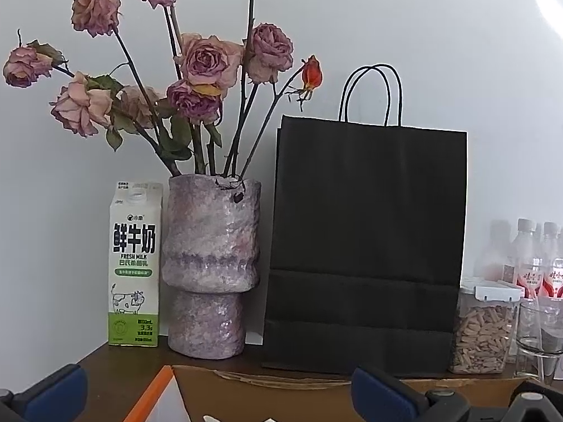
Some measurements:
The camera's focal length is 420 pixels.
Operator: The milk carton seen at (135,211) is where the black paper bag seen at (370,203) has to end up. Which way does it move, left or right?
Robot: left
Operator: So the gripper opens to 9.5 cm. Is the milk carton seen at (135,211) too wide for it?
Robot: no
